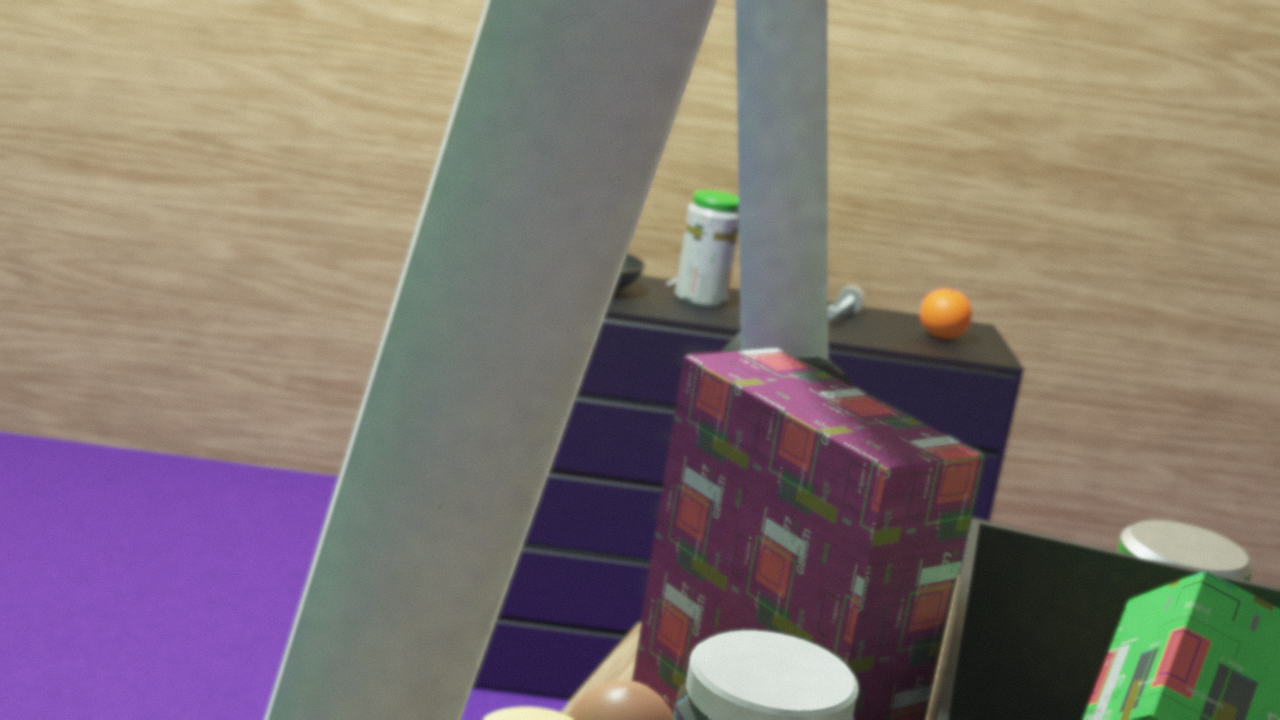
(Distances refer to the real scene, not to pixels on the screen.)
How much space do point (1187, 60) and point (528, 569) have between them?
4.669 feet

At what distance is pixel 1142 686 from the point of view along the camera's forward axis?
0.76 metres

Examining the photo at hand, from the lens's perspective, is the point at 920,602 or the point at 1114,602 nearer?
the point at 920,602

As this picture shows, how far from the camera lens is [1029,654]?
0.98 metres

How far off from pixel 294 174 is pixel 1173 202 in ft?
4.93

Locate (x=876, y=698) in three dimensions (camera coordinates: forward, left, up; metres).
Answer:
(0.838, -0.112, -0.161)

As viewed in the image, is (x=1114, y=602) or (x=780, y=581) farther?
(x=1114, y=602)

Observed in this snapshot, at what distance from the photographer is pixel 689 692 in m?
0.71

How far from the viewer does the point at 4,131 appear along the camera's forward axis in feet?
9.72

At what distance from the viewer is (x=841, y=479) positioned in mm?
812

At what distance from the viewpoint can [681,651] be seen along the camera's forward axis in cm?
92.0

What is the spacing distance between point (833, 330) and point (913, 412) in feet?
0.51

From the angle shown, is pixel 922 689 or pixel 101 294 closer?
pixel 922 689

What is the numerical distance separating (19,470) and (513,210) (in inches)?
108.59

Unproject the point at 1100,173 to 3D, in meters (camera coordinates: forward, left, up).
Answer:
(3.006, -0.785, 0.318)

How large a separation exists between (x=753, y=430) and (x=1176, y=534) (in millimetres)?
308

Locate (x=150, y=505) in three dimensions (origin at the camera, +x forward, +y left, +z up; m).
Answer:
(2.929, 0.814, -0.242)

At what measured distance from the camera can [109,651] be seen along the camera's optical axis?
245.6 cm

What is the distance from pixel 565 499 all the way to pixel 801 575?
1.59 m

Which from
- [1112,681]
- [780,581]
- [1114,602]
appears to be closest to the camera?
[1112,681]

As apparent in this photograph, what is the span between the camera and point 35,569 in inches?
104.51

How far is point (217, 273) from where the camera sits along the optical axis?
3044mm

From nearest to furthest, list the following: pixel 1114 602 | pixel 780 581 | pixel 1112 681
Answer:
pixel 1112 681, pixel 780 581, pixel 1114 602
